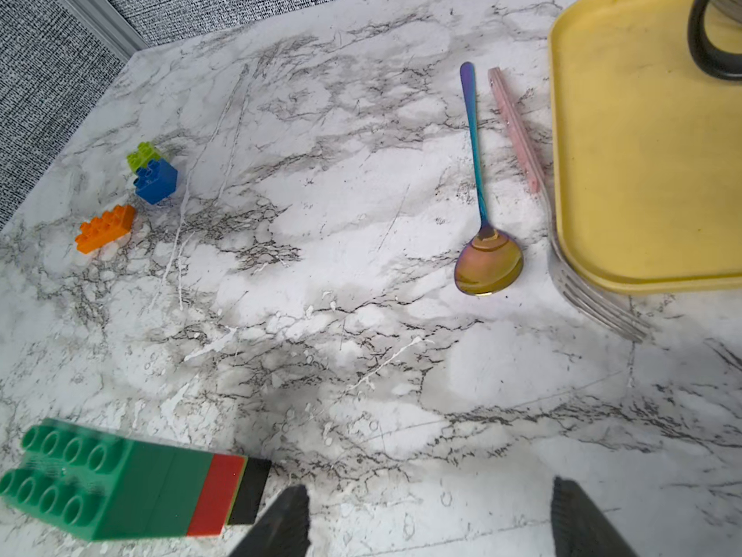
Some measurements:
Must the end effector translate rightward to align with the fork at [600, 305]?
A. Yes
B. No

A

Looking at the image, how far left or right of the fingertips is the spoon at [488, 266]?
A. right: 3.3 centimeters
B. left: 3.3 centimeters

A

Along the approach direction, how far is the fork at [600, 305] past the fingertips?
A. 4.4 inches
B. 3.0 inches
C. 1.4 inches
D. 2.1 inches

A

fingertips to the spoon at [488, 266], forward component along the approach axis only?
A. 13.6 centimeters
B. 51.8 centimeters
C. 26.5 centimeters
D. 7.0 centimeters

A

